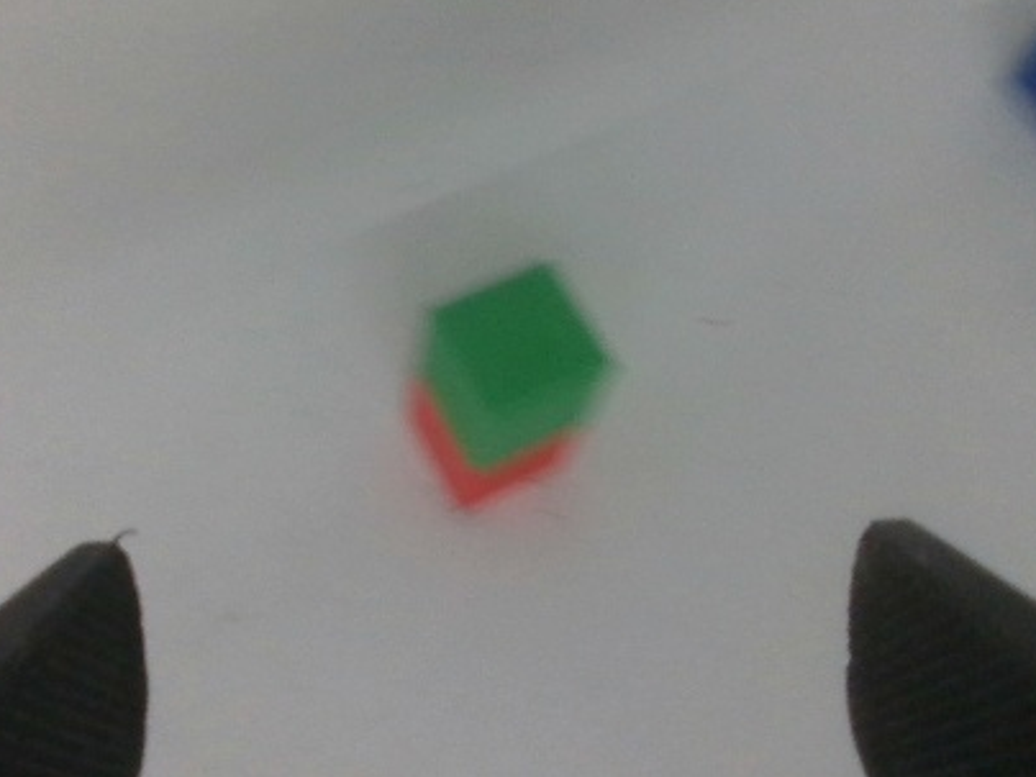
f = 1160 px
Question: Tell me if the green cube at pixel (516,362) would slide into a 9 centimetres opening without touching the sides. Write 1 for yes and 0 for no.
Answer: 1

